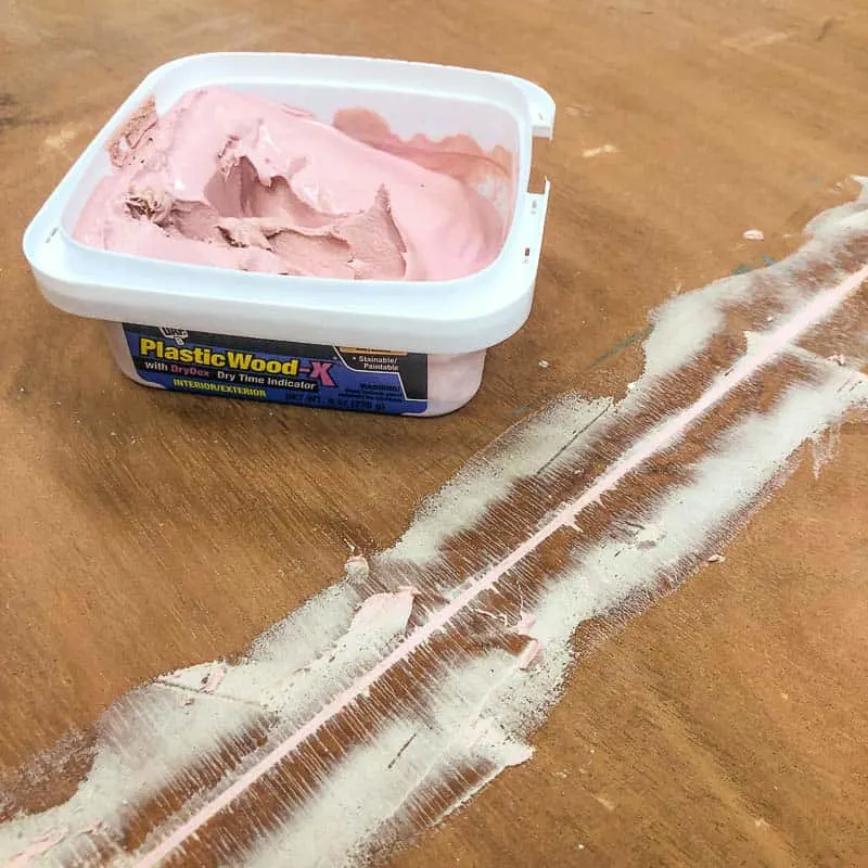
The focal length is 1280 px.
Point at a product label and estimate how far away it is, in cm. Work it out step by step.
Position in the image: (280, 371)
Edge pixels: (130, 352), (425, 388)
Size in pixels = √((425 - 130)² + (388 - 352)²) = 297 px
Actual size ≈ 7.0 cm
Distance = focal length × actual size / size in pixels = 1280 × 7.0 / 297 = 30.2 cm
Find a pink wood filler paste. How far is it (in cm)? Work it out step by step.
Position in the image: (302, 204)
Edge pixels: (113, 162), (500, 243)
Size in pixels = √((500 - 113)² + (243 - 162)²) = 395 px
Actual size ≈ 10.0 cm
Distance = focal length × actual size / size in pixels = 1280 × 10.0 / 395 = 32.4 cm
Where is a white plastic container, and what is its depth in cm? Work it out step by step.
Position in the image: (310, 305)
Edge pixels: (50, 301), (545, 209)
Size in pixels = √((545 - 50)² + (301 - 209)²) = 503 px
Actual size ≈ 11.6 cm
Distance = focal length × actual size / size in pixels = 1280 × 11.6 / 503 = 29.5 cm
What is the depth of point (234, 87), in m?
0.347
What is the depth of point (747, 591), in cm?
28.2
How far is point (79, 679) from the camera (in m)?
0.267
